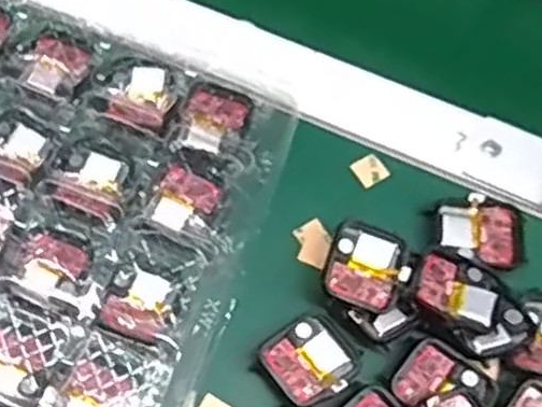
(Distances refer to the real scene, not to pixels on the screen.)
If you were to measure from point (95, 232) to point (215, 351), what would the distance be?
0.086m

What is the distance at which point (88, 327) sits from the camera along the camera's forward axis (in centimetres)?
33.6

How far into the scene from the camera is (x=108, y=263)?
0.354m

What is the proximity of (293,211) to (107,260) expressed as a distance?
0.105 meters

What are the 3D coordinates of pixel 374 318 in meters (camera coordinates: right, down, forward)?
(0.048, 0.057, 0.376)

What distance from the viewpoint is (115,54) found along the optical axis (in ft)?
1.316

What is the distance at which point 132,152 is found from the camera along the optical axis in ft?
1.252

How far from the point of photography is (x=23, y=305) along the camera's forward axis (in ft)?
1.090

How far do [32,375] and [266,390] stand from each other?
115 millimetres

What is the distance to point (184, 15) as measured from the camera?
44.1 cm

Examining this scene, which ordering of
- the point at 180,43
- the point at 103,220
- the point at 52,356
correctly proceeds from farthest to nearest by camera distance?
the point at 180,43
the point at 103,220
the point at 52,356

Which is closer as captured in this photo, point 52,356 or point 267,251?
point 52,356

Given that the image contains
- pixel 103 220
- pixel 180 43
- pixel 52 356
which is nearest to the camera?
pixel 52 356

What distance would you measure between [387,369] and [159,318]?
11.3 centimetres

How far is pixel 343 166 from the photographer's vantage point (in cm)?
42.1

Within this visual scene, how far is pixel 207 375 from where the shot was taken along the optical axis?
0.357 meters

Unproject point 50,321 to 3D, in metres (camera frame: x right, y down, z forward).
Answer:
(-0.105, 0.056, 0.332)

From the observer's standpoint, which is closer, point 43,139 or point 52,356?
point 52,356

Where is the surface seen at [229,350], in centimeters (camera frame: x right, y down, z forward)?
(-2.1, 7.3, 36.4)

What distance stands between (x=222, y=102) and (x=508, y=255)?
0.535 ft

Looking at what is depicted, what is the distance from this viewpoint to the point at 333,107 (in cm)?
43.1

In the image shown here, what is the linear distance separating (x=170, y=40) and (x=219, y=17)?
0.143 feet
